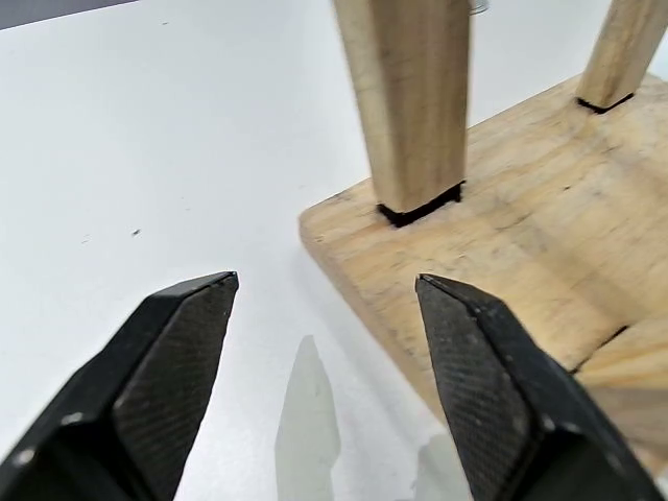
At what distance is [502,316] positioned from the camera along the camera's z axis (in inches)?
2.68

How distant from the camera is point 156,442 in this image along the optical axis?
0.07 m

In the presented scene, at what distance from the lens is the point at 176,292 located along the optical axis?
2.95 inches

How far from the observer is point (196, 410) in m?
0.08

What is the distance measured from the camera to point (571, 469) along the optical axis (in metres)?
0.06

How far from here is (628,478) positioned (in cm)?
5.5

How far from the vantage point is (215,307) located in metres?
0.09
